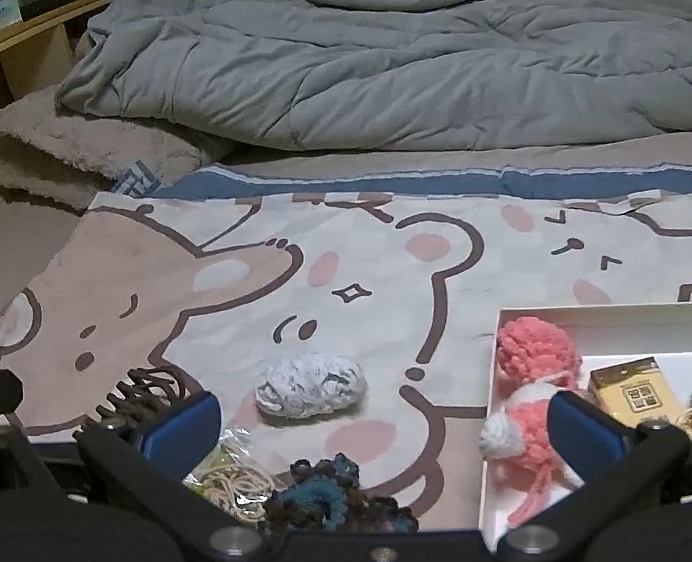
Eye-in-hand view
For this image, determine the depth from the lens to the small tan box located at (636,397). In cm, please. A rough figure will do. Depth: 29 cm.
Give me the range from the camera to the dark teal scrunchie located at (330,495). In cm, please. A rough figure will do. 25 cm or so.
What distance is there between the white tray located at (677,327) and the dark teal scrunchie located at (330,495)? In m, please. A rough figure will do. Close to 0.28 m.
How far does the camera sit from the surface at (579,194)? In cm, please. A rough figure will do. I'd estimate 53 cm.
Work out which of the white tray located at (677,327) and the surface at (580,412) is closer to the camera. I'd say the surface at (580,412).
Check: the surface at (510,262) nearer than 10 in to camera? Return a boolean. false
